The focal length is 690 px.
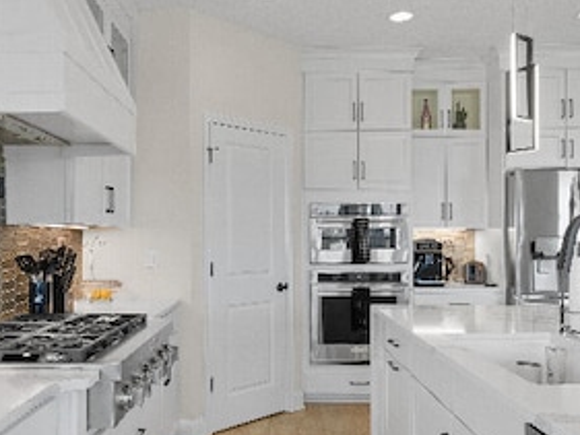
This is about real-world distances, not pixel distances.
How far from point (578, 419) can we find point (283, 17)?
12.2 ft

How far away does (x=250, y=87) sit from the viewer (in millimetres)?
4845

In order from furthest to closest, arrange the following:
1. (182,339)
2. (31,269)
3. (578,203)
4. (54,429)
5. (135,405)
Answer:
(578,203) > (182,339) > (31,269) > (135,405) > (54,429)

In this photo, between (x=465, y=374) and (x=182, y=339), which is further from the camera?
(x=182, y=339)

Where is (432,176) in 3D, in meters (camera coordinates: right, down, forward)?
(1.14, -0.33, 5.64)

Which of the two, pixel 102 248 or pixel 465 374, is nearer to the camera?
pixel 465 374

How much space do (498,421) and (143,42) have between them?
3.50 m

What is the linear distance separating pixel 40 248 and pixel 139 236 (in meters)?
0.98

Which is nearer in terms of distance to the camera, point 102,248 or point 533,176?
point 102,248

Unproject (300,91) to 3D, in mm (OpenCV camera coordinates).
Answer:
(69, -964, 5285)

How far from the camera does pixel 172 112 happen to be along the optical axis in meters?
4.40

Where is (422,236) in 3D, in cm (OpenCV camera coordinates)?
(112, 16, 595)

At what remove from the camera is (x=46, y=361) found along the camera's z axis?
1.99 m

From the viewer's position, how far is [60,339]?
2277 mm

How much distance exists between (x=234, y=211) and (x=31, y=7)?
9.15 ft

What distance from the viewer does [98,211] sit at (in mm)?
3525

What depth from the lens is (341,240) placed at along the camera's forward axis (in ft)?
17.4

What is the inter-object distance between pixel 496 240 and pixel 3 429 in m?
4.71

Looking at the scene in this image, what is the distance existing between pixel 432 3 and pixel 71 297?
285 cm

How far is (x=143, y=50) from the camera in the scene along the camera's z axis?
444 cm

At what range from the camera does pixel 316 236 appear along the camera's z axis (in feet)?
17.3

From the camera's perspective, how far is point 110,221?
3769 mm

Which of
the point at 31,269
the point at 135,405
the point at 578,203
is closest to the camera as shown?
the point at 135,405
